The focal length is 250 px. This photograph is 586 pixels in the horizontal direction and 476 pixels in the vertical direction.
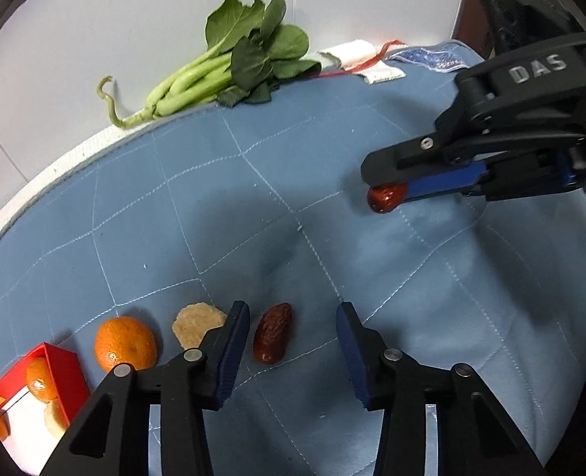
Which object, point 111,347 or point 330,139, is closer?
point 111,347

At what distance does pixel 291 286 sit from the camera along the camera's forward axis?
13.0cm

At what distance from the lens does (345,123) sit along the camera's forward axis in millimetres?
191

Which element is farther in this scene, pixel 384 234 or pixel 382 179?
pixel 384 234

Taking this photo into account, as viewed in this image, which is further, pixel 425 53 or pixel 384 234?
pixel 425 53

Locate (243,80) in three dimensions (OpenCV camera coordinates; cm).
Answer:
(-4.5, -14.6, 19.3)

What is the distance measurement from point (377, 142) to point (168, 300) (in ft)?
0.61

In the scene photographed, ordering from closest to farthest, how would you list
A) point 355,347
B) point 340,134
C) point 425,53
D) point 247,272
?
point 355,347 < point 247,272 < point 340,134 < point 425,53

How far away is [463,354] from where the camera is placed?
102 mm

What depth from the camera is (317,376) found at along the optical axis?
108 millimetres

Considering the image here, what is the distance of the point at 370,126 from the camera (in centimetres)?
19.0

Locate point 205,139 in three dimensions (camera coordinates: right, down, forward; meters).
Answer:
(-0.072, -0.081, 0.183)

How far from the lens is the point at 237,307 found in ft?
0.35

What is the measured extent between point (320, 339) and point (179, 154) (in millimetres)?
168

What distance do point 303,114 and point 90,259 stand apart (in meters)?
0.21

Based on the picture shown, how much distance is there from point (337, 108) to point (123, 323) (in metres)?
0.23

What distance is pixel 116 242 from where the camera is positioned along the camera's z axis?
0.14 m

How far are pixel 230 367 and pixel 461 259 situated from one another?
14.5cm

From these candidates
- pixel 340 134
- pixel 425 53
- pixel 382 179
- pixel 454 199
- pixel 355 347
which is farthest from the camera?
pixel 425 53

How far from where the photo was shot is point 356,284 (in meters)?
0.13

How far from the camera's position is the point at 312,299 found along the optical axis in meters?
0.13

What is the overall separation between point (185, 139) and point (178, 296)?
0.13 metres

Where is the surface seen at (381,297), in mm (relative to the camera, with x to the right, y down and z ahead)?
(48, 32, 126)
